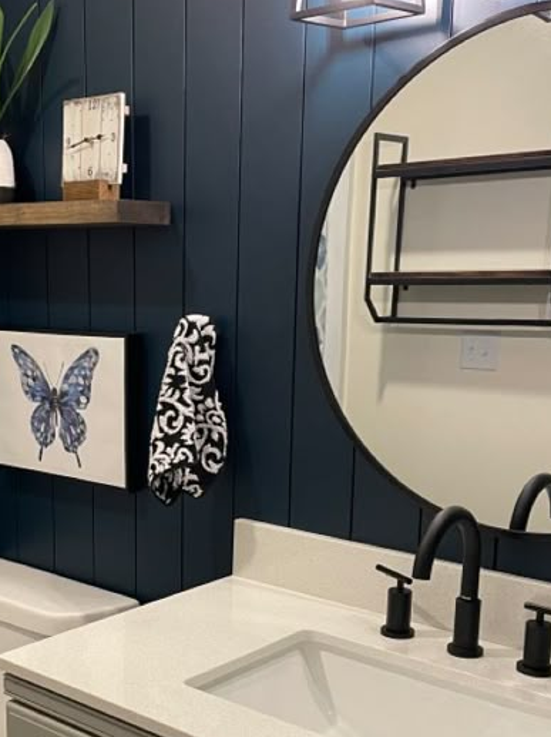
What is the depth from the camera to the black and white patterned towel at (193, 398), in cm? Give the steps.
Opposite edges: (199, 314), (171, 502)
True size across the view ≈ 34.1 cm
Size in the image = √((199 - 171)² + (502 - 314)²) = 190 px
Focal length ≈ 1060 px
Distance from the camera = focal length · true size / size in the image = 1060 · 34.1 / 190 = 190.2 cm
